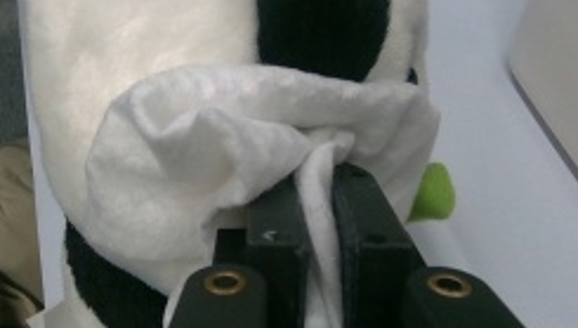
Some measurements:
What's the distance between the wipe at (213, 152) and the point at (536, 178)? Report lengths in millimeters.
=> 275 millimeters
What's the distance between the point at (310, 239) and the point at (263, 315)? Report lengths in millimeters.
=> 25 millimeters
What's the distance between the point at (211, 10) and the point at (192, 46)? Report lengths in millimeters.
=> 13 millimeters
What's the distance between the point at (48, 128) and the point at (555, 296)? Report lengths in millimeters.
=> 260 millimeters
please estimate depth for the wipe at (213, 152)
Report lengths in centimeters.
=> 8.9 centimeters
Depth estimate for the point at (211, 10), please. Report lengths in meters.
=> 0.125 meters
